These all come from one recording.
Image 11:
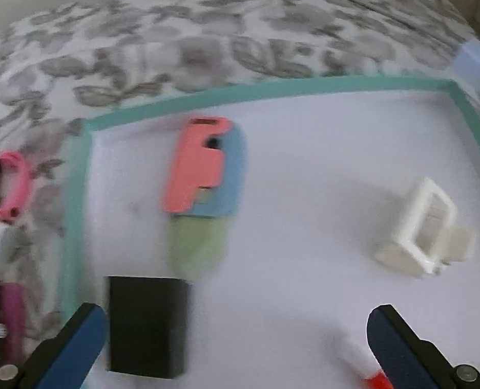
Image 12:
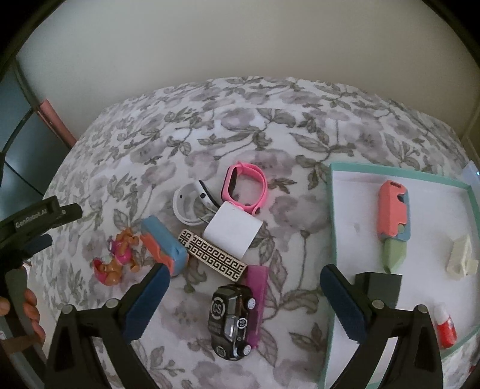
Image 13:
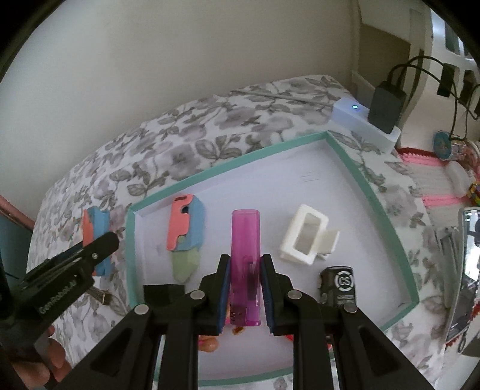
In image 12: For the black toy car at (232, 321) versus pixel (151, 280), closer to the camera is pixel (151, 280).
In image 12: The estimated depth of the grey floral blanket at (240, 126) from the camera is 269 millimetres.
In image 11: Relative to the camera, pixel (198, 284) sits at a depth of 173 millimetres.
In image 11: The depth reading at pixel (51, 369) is 61 millimetres.
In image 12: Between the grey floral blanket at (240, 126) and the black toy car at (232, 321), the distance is 263 millimetres.
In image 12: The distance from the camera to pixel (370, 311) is 56 millimetres.
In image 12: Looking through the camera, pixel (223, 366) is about 131 millimetres away.
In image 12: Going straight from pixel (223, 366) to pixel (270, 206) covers 177 millimetres.
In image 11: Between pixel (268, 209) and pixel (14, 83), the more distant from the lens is pixel (14, 83).
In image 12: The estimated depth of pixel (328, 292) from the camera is 89 millimetres.
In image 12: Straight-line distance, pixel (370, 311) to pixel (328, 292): 34 millimetres.
